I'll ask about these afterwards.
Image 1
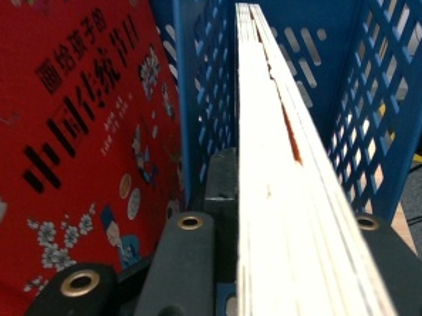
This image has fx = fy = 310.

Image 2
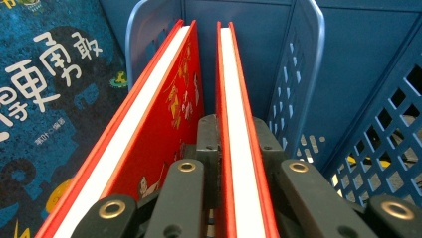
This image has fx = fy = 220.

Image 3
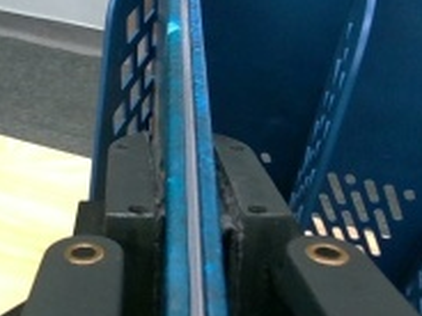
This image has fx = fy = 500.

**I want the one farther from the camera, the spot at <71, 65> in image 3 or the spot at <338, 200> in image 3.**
spot at <71, 65> in image 3

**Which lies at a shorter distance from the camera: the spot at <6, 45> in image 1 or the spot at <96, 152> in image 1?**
spot at <6, 45> in image 1

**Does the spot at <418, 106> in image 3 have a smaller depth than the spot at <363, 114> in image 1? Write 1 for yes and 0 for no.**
0

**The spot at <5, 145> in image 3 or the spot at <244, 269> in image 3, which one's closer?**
spot at <244, 269> in image 3

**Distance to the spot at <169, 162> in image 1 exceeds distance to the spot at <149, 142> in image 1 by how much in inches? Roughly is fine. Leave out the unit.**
1

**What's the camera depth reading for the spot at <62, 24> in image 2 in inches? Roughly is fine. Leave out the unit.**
5

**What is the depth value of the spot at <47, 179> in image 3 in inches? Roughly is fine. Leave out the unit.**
18

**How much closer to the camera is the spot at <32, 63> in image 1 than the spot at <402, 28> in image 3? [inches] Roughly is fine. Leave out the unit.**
6

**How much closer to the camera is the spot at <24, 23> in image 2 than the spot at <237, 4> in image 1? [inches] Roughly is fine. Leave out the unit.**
3

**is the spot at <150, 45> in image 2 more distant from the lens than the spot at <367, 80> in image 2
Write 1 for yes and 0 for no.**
0

